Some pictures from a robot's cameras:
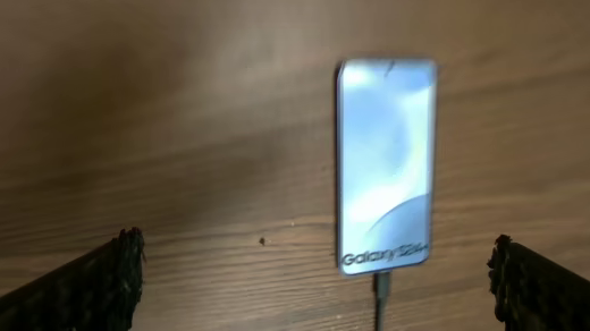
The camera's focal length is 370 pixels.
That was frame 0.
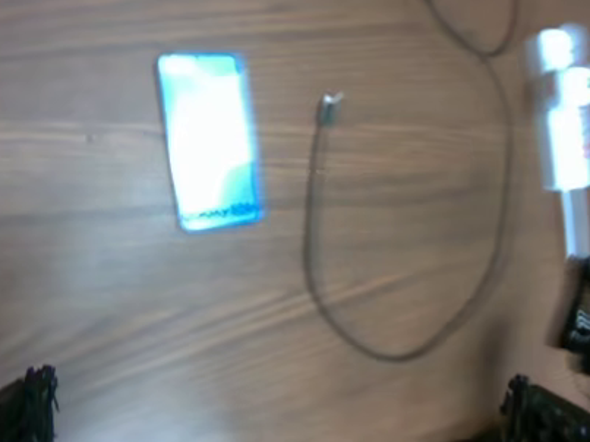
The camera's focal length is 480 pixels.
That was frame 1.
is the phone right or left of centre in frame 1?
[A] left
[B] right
A
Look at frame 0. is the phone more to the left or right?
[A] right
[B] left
A
